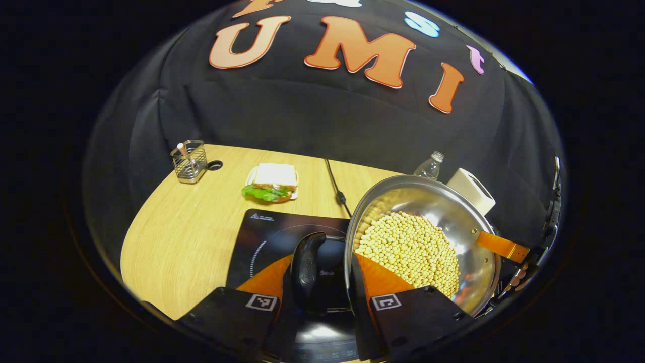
the spot at [403, 259] compared to the spot at [252, 169], nearer ... spot at [403, 259]
the spot at [337, 112] vs the spot at [254, 186] nearer camera ... spot at [254, 186]
depth reading for the spot at [324, 109] (millimeters) ... 471
farther object (the spot at [333, 138] | the spot at [336, 90]) ... spot at [333, 138]
